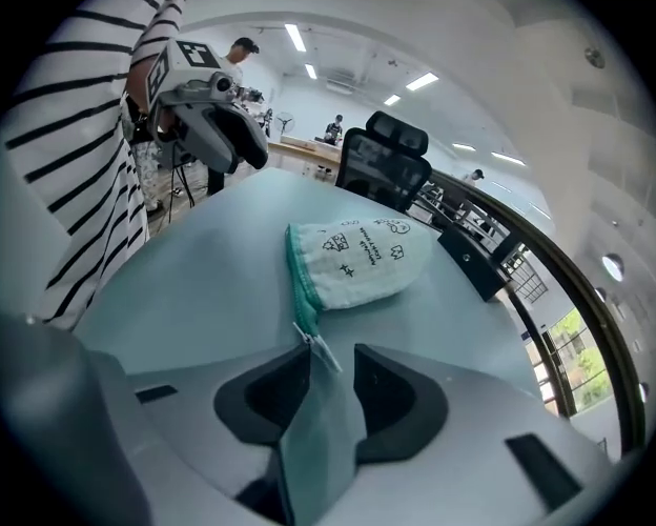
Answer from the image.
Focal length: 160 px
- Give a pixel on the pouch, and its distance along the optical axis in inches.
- <360, 260>, 7.1 inches
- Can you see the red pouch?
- no
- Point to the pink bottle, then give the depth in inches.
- I can't find the pink bottle in this picture.
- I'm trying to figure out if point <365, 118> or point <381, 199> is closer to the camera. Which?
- point <381, 199>
